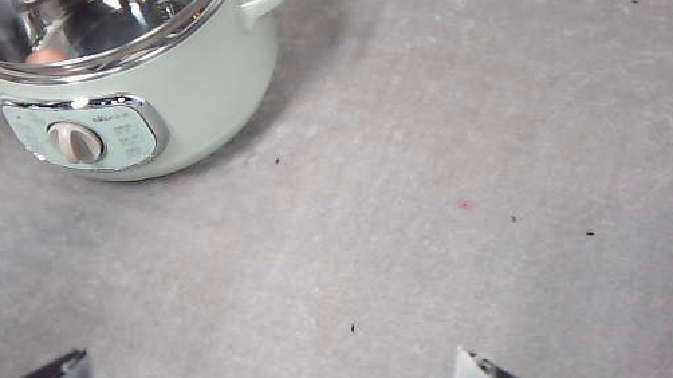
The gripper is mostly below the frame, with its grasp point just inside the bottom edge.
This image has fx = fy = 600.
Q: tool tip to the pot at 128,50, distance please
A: 32.6 centimetres
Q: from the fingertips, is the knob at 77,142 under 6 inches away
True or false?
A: false
